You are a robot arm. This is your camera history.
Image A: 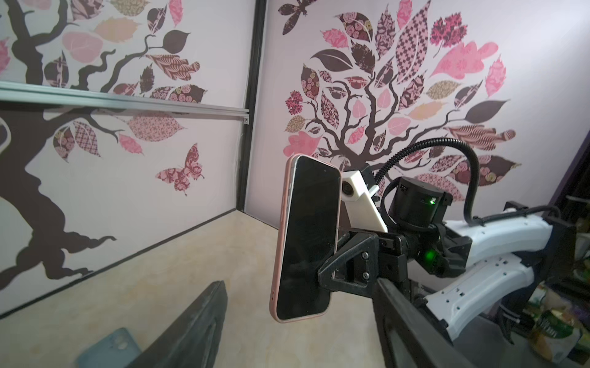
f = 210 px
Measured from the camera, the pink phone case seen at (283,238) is 19.3 centimeters away.
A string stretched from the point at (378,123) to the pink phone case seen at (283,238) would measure 61.5 centimeters.
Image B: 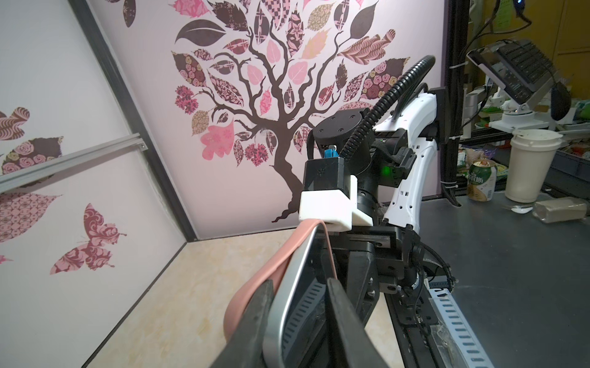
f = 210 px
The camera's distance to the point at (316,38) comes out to 59.2 centimeters.
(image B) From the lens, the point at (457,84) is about 57.0 centimeters away.
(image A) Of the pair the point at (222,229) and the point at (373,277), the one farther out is the point at (222,229).
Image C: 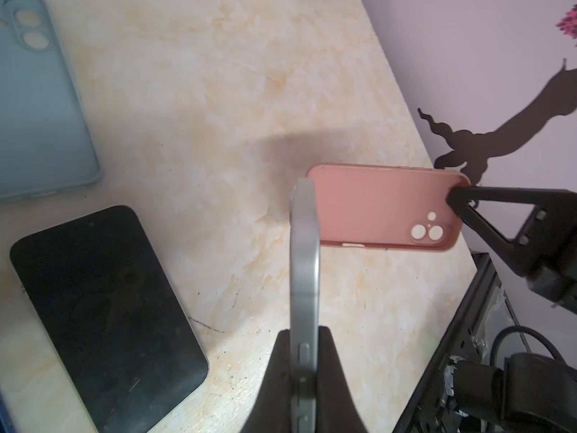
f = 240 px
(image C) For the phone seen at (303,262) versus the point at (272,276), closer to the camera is the phone seen at (303,262).
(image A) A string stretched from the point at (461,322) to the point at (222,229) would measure 73.4 centimeters.
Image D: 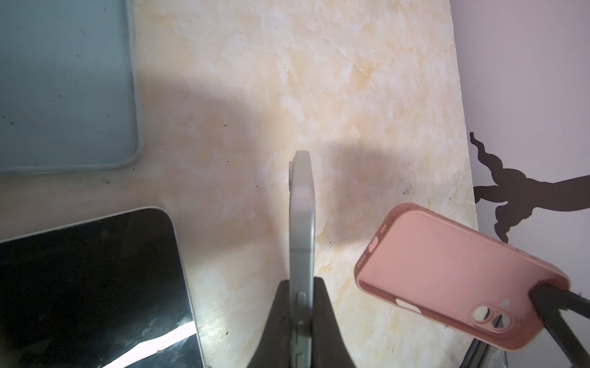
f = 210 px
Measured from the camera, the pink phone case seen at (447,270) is 15.3 centimeters away.
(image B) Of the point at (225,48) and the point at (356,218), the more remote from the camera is the point at (225,48).
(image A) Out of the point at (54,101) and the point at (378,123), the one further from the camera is the point at (378,123).
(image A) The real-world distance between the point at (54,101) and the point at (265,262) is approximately 61.7 centimeters.
